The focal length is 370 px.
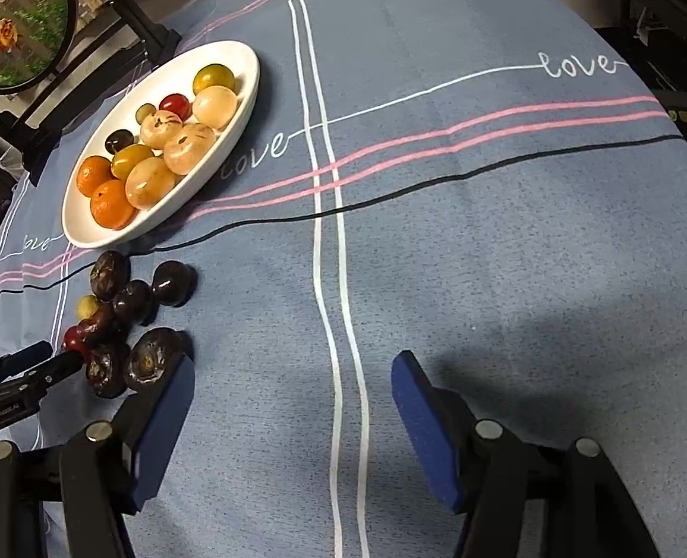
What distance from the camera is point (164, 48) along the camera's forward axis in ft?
1.353

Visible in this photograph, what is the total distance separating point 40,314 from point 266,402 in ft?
1.067

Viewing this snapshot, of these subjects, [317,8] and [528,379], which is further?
[317,8]

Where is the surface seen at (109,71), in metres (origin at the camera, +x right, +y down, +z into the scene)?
(-0.361, -0.331, 0.420)

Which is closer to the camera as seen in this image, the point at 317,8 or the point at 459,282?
the point at 459,282

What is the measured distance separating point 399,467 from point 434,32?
11.21 inches

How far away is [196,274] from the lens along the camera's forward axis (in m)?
0.237

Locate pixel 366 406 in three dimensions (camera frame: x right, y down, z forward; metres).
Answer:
(0.012, 0.059, 0.162)

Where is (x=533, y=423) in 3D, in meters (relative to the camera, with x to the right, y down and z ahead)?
(0.079, 0.059, 0.127)

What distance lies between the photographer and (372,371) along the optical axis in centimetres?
16.6

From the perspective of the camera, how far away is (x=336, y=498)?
0.482 ft

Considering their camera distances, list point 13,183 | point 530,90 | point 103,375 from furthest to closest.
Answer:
point 13,183 → point 103,375 → point 530,90

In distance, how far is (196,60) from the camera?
330mm

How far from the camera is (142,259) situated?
0.265 m

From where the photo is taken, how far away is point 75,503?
46 mm

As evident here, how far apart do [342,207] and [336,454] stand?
0.434 feet

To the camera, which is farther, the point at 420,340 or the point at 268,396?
the point at 268,396

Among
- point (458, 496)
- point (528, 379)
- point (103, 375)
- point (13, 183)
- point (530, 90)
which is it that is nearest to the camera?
point (458, 496)

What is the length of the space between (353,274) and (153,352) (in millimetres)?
131

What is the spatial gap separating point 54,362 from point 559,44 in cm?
44.0

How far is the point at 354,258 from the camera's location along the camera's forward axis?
0.618 ft

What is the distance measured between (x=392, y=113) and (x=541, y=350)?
0.164m

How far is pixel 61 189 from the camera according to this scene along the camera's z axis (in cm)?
39.7
